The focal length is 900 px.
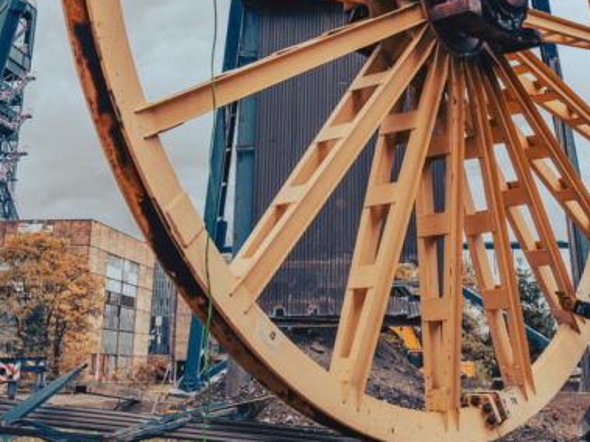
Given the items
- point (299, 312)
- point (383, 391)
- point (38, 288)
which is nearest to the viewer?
point (383, 391)

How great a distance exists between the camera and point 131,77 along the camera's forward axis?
403 cm

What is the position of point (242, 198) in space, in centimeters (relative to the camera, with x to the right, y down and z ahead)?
(-100, -47, 1797)

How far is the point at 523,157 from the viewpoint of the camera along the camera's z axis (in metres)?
6.26

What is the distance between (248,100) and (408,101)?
12.8 meters

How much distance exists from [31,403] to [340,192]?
10002mm

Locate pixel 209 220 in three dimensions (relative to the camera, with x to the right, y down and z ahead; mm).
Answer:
(-1450, -51, 16149)

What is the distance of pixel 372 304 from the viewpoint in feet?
16.3

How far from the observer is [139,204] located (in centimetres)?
395

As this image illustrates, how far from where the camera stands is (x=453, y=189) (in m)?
5.58

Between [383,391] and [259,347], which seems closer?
[259,347]

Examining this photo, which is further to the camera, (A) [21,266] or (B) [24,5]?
(A) [21,266]

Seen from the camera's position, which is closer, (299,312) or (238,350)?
(238,350)

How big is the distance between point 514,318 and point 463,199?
92cm

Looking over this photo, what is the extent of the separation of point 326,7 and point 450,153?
13391mm

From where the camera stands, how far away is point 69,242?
47.3 meters

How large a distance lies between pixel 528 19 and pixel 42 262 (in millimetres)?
36243

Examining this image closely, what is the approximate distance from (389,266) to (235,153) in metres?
12.9

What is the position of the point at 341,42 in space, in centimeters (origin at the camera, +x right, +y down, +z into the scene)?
(26, -99, 496)

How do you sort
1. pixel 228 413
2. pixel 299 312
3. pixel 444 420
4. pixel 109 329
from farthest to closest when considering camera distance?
pixel 109 329
pixel 299 312
pixel 228 413
pixel 444 420

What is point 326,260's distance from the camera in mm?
18281

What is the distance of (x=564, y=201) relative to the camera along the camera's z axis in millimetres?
7068

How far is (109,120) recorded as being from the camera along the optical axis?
3.90m
